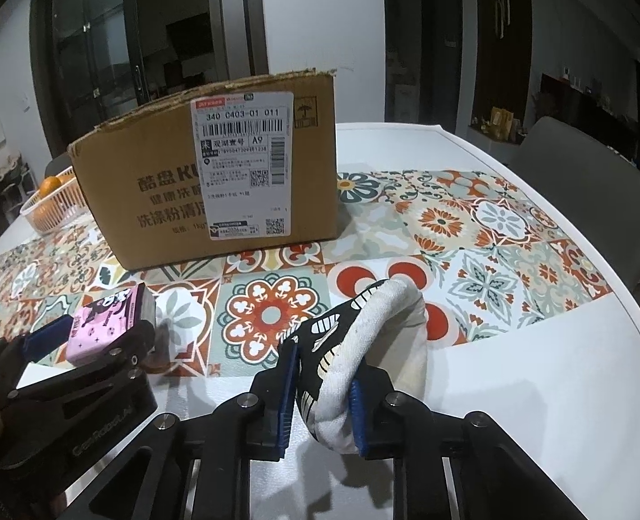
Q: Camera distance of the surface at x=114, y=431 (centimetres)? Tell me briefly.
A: The range from the camera to the surface at x=114, y=431 is 7 cm.
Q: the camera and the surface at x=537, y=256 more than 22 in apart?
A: No.
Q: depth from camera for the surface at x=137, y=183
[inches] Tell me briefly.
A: The camera is separated from the surface at x=137, y=183 by 7 in.
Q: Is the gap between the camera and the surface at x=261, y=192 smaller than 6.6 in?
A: No.
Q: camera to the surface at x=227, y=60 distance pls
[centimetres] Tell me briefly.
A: From the viewpoint of this photo, the surface at x=227, y=60 is 120 cm away.
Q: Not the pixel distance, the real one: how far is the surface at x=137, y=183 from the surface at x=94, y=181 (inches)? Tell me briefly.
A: Measured point to point, the surface at x=137, y=183 and the surface at x=94, y=181 are 2 in apart.
